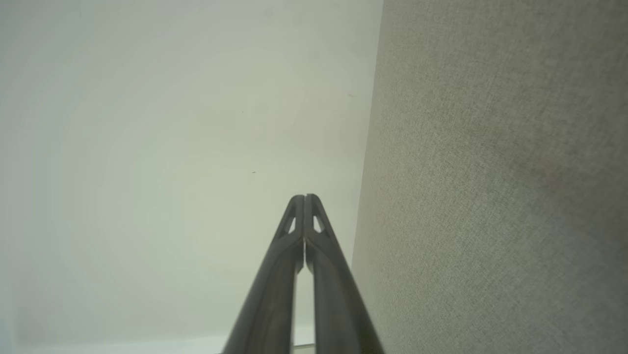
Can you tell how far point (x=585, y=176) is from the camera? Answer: Approx. 106 mm
